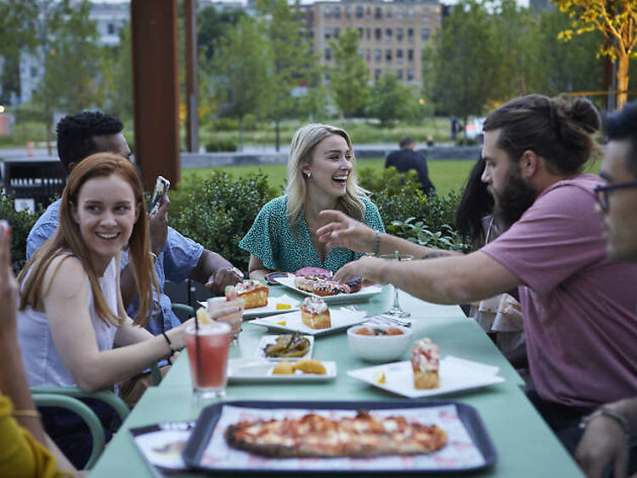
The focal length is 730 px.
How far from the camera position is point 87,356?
83.1 inches

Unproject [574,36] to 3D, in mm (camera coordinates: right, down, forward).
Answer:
(5255, -4140, 14992)

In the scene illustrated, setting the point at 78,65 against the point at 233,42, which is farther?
the point at 233,42

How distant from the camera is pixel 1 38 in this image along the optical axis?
1168 cm

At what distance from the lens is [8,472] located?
1.49m

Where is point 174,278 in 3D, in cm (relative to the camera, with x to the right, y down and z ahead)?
(-75, 21, 381)

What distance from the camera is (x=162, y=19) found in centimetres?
646

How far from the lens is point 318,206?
4.09 meters

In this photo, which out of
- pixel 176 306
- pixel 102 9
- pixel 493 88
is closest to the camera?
pixel 176 306

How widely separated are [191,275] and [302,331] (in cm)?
149

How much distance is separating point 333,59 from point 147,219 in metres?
33.8

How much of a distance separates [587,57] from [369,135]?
17571 millimetres

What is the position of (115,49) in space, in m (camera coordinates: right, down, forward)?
(-5.69, -5.28, 20.42)

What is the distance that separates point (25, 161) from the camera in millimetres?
7758

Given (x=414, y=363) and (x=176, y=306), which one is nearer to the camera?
(x=414, y=363)

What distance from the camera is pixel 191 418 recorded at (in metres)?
1.75

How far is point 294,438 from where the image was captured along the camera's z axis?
59.4 inches

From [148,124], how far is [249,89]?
21981 mm

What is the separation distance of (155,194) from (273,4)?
91.1 ft

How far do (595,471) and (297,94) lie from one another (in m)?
29.7

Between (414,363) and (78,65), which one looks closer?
(414,363)

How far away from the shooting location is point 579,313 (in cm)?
217

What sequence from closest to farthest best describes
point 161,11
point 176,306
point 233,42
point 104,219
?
point 104,219 < point 176,306 < point 161,11 < point 233,42
